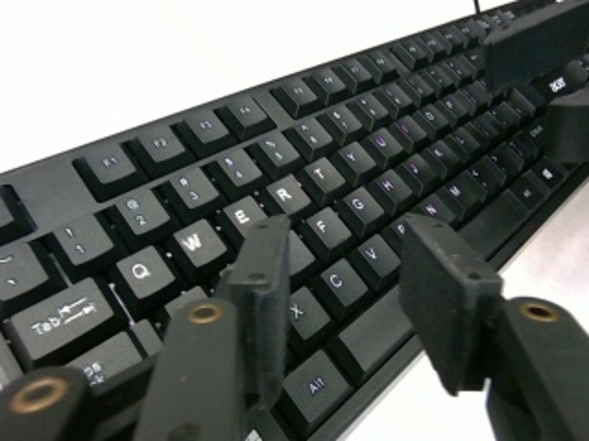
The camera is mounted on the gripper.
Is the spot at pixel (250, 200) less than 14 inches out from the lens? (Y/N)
Y
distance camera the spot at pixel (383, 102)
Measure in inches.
7.7 inches
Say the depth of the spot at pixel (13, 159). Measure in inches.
6.1 inches
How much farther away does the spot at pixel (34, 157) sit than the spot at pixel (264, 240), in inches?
2.7 inches
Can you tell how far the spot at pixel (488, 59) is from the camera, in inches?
6.1 inches
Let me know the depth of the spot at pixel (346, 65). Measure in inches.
7.8 inches
